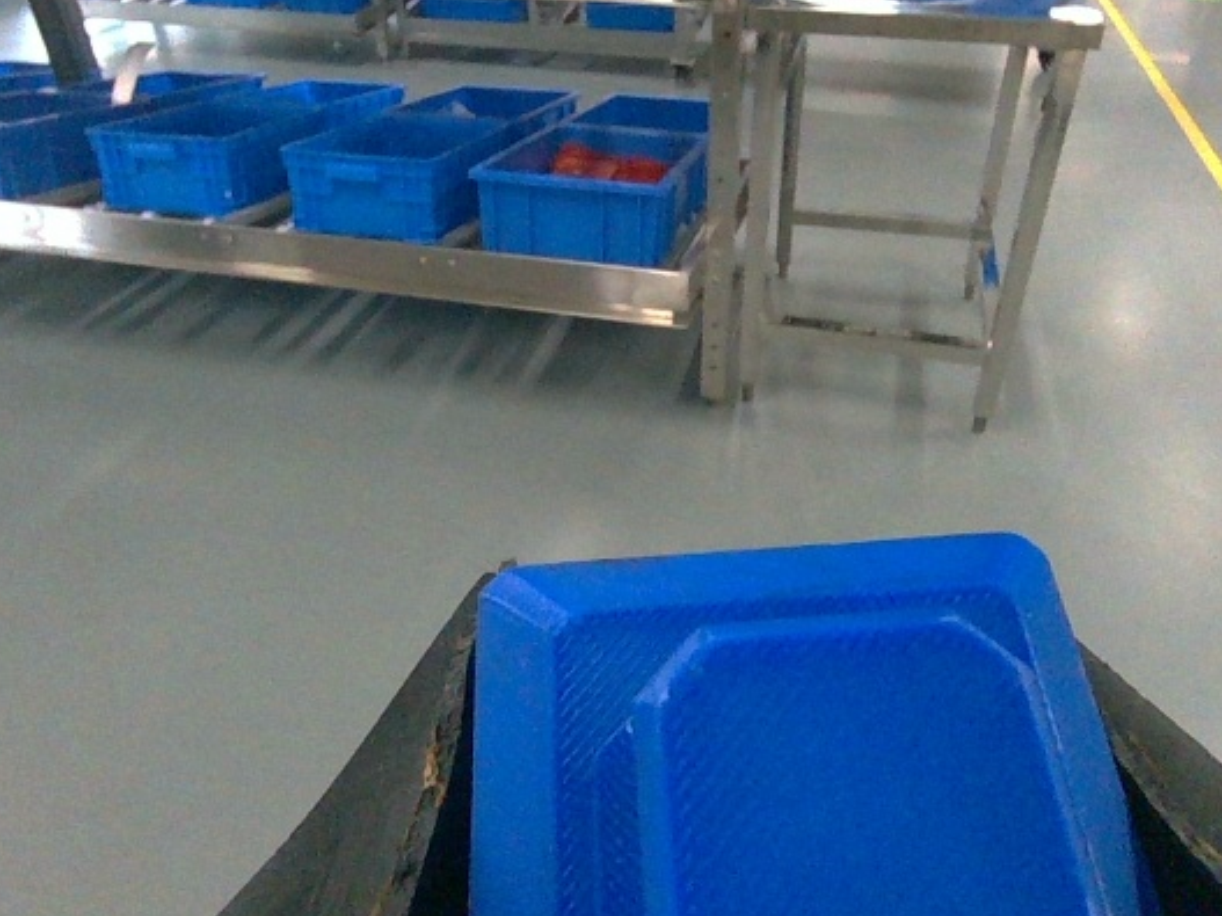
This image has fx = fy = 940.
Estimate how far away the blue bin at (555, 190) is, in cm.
168.0
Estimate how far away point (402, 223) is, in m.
1.79
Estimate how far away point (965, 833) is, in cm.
6.3
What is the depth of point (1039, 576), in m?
0.07
